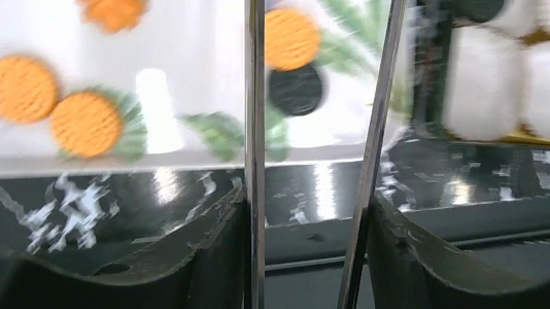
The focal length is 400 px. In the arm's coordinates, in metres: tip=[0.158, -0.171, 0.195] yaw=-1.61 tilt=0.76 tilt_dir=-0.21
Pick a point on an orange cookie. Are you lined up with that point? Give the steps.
Orange cookie: pixel (20, 84)
Where the gripper would land if lowered straight down: (276, 146)
Offset right in the picture: about -0.181 m
Offset up in the picture: about 0.046 m
Picture right, in the arm's axes = (cos(yaw), sin(yaw)) = (cos(-1.61), sin(-1.61)) = (-0.039, -0.999)
Picture up, in the arm's axes = (-sin(yaw), cos(yaw)) = (0.999, -0.039)
Move = offset right * picture right + offset up * picture up = -0.181 * (-0.039, -0.999) + 0.046 * (0.999, -0.039) = (0.053, 0.179) m
Goal = tip + move = (0.158, -0.171) + (0.053, 0.179) = (0.211, 0.008) m
Distance to move = sqrt(0.053^2 + 0.179^2) = 0.187 m
Lined up (within 0.02 m)? 0.187 >= 0.02, so no
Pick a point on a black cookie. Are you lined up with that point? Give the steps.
Black cookie: pixel (295, 90)
Where the gripper would land if lowered straight down: (276, 146)
Offset right in the picture: about 0.013 m
Offset up in the picture: about 0.045 m
Picture right, in the arm's axes = (cos(yaw), sin(yaw)) = (cos(-1.61), sin(-1.61)) = (-0.039, -0.999)
Picture up, in the arm's axes = (-sin(yaw), cos(yaw)) = (0.999, -0.039)
Move = offset right * picture right + offset up * picture up = 0.013 * (-0.039, -0.999) + 0.045 * (0.999, -0.039) = (0.044, -0.015) m
Goal = tip + move = (0.158, -0.171) + (0.044, -0.015) = (0.202, -0.186) m
Distance to move = sqrt(0.044^2 + (-0.015)^2) = 0.046 m
Lined up (within 0.02 m)? 0.046 >= 0.02, so no
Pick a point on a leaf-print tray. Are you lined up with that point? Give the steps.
Leaf-print tray: pixel (171, 72)
Where the gripper would land if lowered straight down: (276, 146)
Offset right in the picture: about -0.080 m
Offset up in the picture: about 0.057 m
Picture right, in the arm's axes = (cos(yaw), sin(yaw)) = (cos(-1.61), sin(-1.61)) = (-0.039, -0.999)
Picture up, in the arm's axes = (-sin(yaw), cos(yaw)) = (0.999, -0.039)
Move = offset right * picture right + offset up * picture up = -0.080 * (-0.039, -0.999) + 0.057 * (0.999, -0.039) = (0.060, 0.078) m
Goal = tip + move = (0.158, -0.171) + (0.060, 0.078) = (0.218, -0.093) m
Distance to move = sqrt(0.060^2 + 0.078^2) = 0.098 m
Lined up (within 0.02 m)? 0.098 >= 0.02, so no
